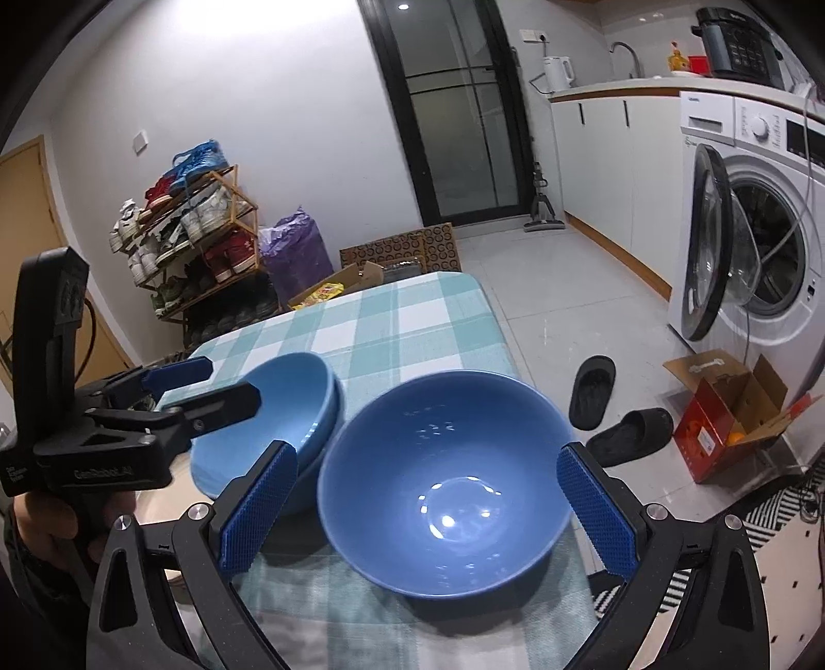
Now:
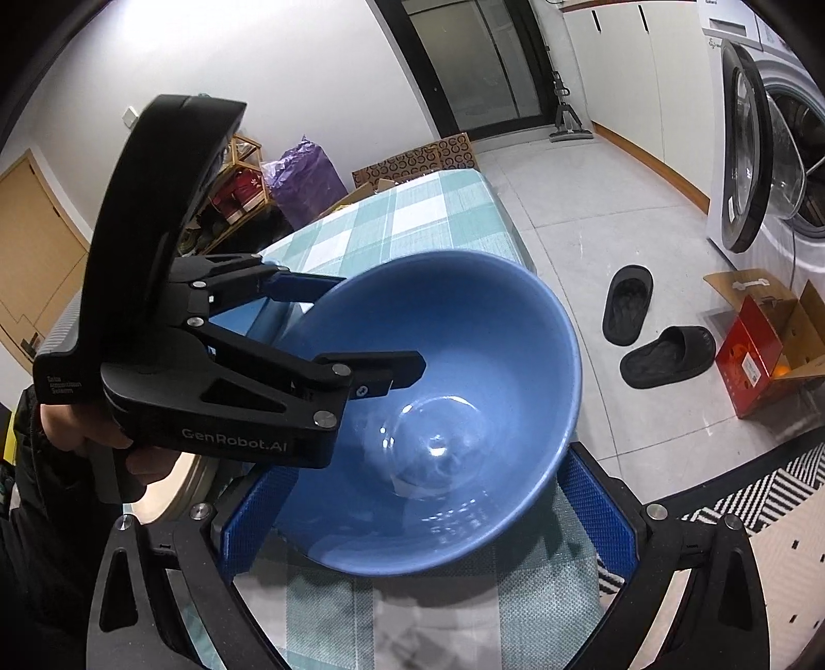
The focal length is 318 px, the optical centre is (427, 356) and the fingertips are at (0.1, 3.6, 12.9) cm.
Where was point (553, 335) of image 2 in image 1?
[552, 431]
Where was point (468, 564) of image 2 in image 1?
[493, 602]
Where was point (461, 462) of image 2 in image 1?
[482, 527]
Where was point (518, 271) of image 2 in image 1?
[522, 387]
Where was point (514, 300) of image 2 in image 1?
[518, 407]
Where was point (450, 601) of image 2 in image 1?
[481, 629]
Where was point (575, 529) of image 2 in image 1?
[574, 570]
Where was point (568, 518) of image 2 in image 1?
[569, 562]
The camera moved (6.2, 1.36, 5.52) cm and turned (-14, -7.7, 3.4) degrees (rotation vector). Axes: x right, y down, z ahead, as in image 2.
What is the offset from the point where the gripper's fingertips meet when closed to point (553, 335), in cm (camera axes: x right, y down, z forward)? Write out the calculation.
In image 1: (552, 431)
Lens distortion: too large to triangulate
Depth by eye ≈ 13.5 cm
Right of the camera ≈ 5.6 cm
Down from the camera ≈ -1.0 cm
Offset = (right, down, depth) - fingertips = (5.6, -1.0, 13.5) - (0.1, 3.6, 12.9) = (5.5, -4.6, 0.6) cm
If I closed now, would that point be between the fingertips? no
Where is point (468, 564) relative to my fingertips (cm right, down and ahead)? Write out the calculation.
In image 1: (493, 602)
Lens distortion: too large to triangulate
Depth by eye ≈ 15.2 cm
Right of the camera ≈ 2.4 cm
Down from the camera ≈ 11.9 cm
Offset = (right, down, depth) - fingertips = (2.4, 11.9, 15.2) - (0.1, 3.6, 12.9) = (2.3, 8.3, 2.3) cm
If I closed now, would that point be between the fingertips? no
